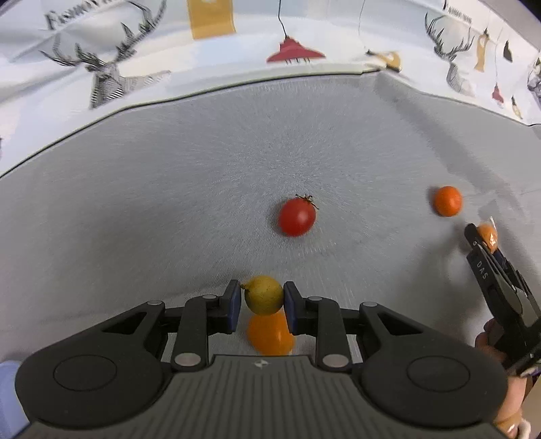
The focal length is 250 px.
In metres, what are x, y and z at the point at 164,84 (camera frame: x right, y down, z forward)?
(-0.114, -0.162, 0.239)

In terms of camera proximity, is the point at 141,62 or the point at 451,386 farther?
the point at 141,62

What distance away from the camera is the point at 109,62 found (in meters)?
0.241

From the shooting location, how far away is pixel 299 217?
0.645 ft

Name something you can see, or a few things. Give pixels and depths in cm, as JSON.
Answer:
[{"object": "small yellow lemon", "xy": [263, 294], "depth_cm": 12.9}, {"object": "bare orange", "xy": [447, 201], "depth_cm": 22.7}, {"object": "grey cloth", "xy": [169, 188], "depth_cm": 21.0}, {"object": "orange fruit", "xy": [269, 333], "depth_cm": 16.6}, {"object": "red tomato", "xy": [296, 216], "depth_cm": 19.7}]

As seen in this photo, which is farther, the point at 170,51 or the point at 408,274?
the point at 170,51

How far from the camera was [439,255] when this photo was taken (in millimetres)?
221

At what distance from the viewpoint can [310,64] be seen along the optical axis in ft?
0.842

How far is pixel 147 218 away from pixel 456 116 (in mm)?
465

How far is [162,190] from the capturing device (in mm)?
208

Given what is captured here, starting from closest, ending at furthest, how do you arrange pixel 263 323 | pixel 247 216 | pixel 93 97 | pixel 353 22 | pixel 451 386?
pixel 451 386
pixel 263 323
pixel 247 216
pixel 93 97
pixel 353 22

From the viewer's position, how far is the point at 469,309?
20.6cm

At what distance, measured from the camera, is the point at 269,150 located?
23.0 centimetres

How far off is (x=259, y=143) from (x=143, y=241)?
13.9 cm

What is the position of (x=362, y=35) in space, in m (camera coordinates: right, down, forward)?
(0.156, -0.301, 0.290)

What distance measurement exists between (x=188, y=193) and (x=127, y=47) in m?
0.248

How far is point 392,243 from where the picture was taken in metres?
0.218

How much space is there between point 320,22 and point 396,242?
32.6 cm
